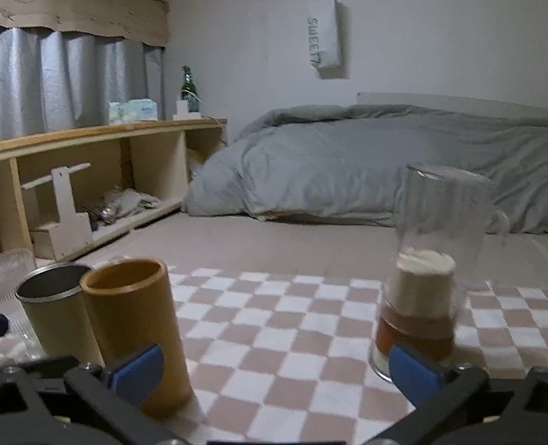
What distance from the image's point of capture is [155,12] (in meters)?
1.412

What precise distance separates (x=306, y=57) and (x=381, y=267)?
0.993 meters

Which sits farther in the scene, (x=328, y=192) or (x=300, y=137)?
(x=300, y=137)

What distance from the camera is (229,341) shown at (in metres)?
0.368

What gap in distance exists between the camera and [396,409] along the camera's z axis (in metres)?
0.250

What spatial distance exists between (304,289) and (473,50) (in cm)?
125.3

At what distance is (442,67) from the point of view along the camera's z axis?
120.0cm

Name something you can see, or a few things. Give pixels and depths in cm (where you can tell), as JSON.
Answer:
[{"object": "low wooden shelf", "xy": [78, 192]}, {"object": "checkered cloth", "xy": [296, 333], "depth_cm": 37.5}]

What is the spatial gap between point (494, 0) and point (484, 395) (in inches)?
62.36

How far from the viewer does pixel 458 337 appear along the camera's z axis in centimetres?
33.2

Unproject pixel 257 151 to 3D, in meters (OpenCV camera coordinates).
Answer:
(-0.055, -0.230, 1.156)

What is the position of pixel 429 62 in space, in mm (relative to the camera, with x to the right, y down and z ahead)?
(595, -636, 1212)

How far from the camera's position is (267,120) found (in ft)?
4.409

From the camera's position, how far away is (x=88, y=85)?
1159 millimetres

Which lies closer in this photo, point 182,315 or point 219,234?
point 182,315

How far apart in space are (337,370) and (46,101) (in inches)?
46.96

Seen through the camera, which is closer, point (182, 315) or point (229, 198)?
point (182, 315)

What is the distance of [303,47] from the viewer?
4.437 feet
